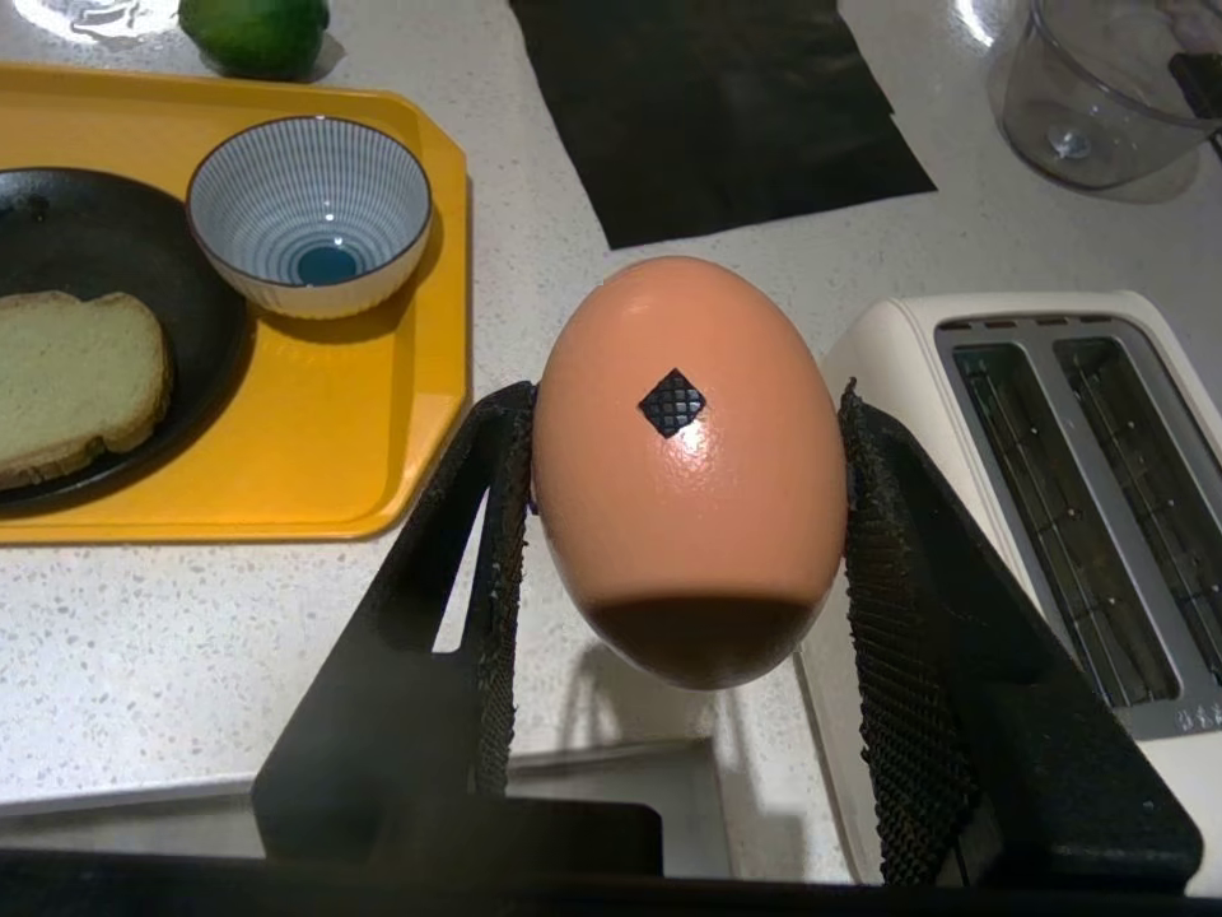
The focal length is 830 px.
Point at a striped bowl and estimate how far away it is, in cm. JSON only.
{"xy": [306, 199], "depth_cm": 44.4}
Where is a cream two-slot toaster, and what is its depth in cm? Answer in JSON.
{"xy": [1041, 386], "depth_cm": 29.5}
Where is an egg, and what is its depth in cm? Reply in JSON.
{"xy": [685, 450], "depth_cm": 10.5}
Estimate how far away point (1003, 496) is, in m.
0.264
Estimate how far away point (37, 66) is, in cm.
46.1
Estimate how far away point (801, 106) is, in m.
0.576
